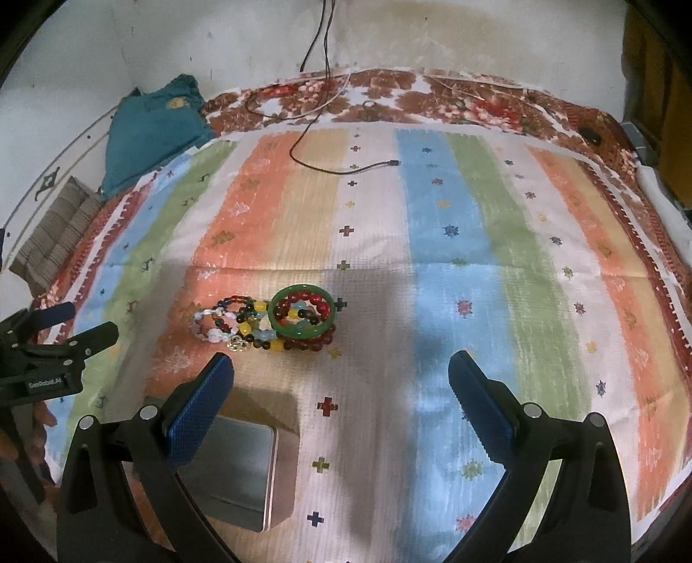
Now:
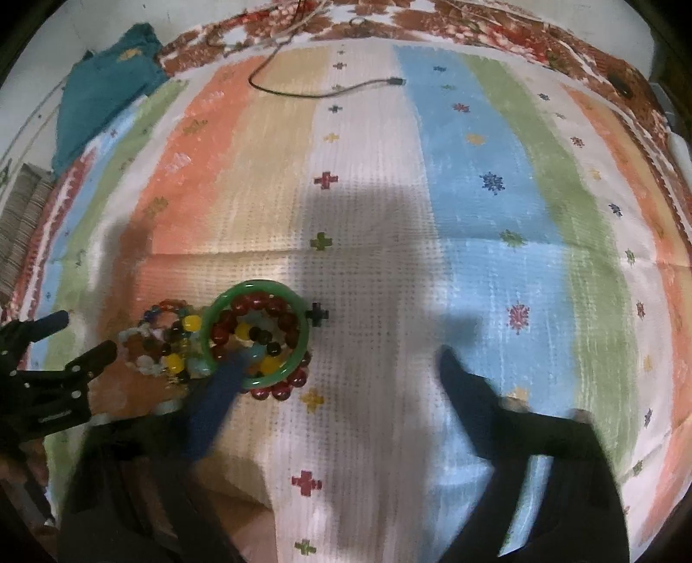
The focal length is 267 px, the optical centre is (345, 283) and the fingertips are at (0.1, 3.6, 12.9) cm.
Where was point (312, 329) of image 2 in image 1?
[337, 313]
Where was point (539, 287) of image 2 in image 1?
[479, 290]
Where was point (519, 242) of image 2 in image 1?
[464, 264]
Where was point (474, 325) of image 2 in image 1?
[433, 310]
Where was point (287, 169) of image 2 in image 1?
[321, 222]
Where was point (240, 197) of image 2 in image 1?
[290, 237]
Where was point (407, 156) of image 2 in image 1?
[397, 217]
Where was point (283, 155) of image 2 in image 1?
[318, 213]
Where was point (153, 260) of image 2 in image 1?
[224, 270]
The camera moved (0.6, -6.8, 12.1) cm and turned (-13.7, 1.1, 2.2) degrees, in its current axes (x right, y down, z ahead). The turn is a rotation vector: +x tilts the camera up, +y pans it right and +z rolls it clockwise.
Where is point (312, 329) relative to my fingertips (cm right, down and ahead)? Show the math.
Match in image 1: (337, 313)
Lens distortion: small
With the camera's turn undone = (337, 313) rotated by (13.7, -1.1, -2.2) degrees = (332, 249)
Parallax in y = 249 - 329 = -80 px
Pixels from centre = 249 - 283 = -34 px
Depth = (focal length * move down - pixels from centre * move ahead) / parallax = (267 * (-6.8) - (-34) * 12.1) / (-80) = (-1815.6 - (-411.4)) / (-80) = -1404.2 / (-80) = 17.6 cm
Right of the camera = (x - centre x) * depth / focal length = (312 - 345) * 17.6 / 267 = -2.2 cm
Down from the camera = (y - centre y) * depth / focal length = (329 - 283) * 17.6 / 267 = 3.0 cm
Offset = (right, down, depth) - fingertips = (-2.2, 3.0, 17.6) - (0.1, 3.6, 12.9) = (-2.3, -0.6, 4.7) cm
If I closed now, would that point be between the fingertips? no
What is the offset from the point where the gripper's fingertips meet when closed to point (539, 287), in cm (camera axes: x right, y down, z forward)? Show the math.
Match in image 1: (479, 290)
Lens distortion: large, but it mostly cancels out here
With the camera's turn undone = (479, 290) rotated by (13.7, -1.1, -2.2) degrees = (475, 220)
Parallax in y = 220 - 287 = -67 px
Pixels from centre = 220 - 283 = -63 px
Depth = (focal length * move down - pixels from centre * move ahead) / parallax = (267 * (-6.8) - (-63) * 12.1) / (-67) = (-1815.6 - (-762.3)) / (-67) = -1053.3 / (-67) = 15.7 cm
Right of the camera ~ 14.2 cm
Down from the camera ~ 0.3 cm
Offset = (right, down, depth) - fingertips = (14.2, 0.3, 15.7) - (0.1, 3.6, 12.9) = (14.1, -3.3, 2.8) cm
If I closed now, would that point be between the fingertips? no
